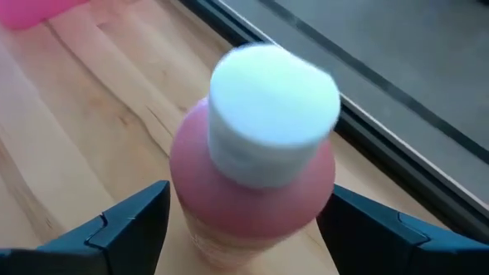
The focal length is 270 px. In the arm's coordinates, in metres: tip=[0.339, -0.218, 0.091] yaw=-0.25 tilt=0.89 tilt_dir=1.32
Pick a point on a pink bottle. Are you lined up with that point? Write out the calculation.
Pink bottle: at (250, 179)
Spot straight below the gripper: (247, 192)
Offset right in the image: about -0.004 m
Offset up in the image: about -0.014 m, ignoring height (the point only appears above the landing spot because of the viewpoint)
Image right, in the arm's axes = (cos(yaw), sin(yaw)) = (cos(-0.25), sin(-0.25)) = (0.969, -0.247)
Image up, in the arm's axes = (-sin(yaw), cos(yaw)) = (0.247, 0.969)
Move = offset right * image right + offset up * image up = -0.004 * (0.969, -0.247) + (-0.014) * (0.247, 0.969) = (-0.007, -0.013) m
Target = tip + move = (0.339, -0.218) + (-0.007, -0.013) = (0.332, -0.231) m
Length of the move = sqrt((-0.007)^2 + (-0.013)^2) = 0.015 m
Lined up (within 0.02 m)? 0.015 < 0.02, so yes
